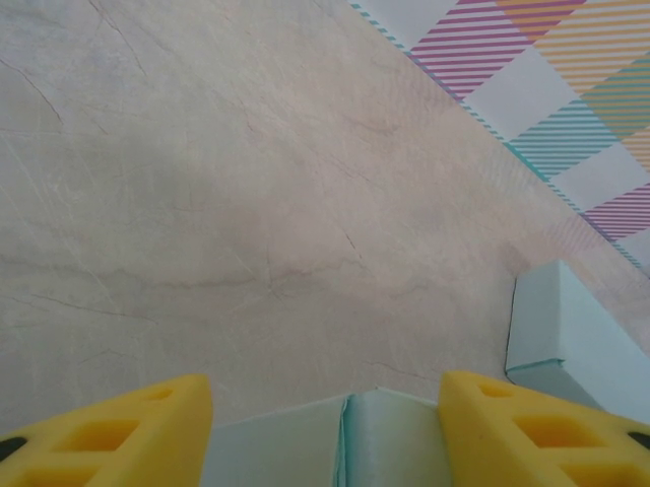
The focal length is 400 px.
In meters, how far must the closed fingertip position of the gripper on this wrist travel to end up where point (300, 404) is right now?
0.10

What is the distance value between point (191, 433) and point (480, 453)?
0.190ft

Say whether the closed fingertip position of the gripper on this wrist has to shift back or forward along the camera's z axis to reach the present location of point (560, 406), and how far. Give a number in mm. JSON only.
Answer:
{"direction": "back", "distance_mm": 20}

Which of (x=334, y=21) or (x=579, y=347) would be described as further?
(x=334, y=21)

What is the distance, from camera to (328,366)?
0.667 feet

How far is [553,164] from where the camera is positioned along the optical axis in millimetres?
514

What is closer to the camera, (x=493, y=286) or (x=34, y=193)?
(x=34, y=193)

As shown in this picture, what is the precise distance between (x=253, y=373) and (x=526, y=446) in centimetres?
13.6

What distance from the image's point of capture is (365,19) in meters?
0.38

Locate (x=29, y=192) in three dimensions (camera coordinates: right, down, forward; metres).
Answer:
(-0.113, -0.021, 0.155)

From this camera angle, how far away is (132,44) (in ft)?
0.69

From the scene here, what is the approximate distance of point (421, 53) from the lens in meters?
0.43

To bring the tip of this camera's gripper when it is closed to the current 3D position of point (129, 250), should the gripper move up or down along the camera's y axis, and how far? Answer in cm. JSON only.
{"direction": "up", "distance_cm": 3.3}

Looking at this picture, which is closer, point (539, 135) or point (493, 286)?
point (493, 286)

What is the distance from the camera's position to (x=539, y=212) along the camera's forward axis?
1.464ft

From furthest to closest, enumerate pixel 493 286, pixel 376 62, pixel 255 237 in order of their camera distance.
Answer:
pixel 376 62 → pixel 493 286 → pixel 255 237

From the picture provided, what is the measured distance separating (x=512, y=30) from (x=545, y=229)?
0.21 m

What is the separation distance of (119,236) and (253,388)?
87 mm

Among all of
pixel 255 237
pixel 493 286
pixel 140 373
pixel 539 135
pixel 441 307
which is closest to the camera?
pixel 140 373

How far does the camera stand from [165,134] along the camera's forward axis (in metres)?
0.20

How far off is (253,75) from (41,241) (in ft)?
0.54

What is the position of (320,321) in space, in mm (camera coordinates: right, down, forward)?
(1, 40, 212)

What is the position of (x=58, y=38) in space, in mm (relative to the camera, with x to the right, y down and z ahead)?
(-124, -98, 188)

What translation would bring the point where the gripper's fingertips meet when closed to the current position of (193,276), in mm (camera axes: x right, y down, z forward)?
(-58, -21, 88)

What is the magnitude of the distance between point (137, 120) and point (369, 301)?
158mm

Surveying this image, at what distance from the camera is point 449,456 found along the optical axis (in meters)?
0.09

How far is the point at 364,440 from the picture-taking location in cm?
8.3
